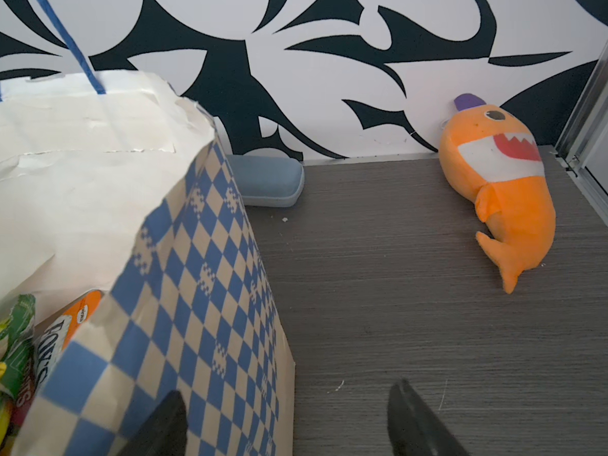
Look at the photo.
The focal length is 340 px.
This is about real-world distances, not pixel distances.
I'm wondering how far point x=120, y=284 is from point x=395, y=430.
74 mm.
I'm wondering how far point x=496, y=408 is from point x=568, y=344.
98 mm.
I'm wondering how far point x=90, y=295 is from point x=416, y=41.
477 mm.
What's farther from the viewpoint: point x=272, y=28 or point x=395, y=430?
Point x=272, y=28.
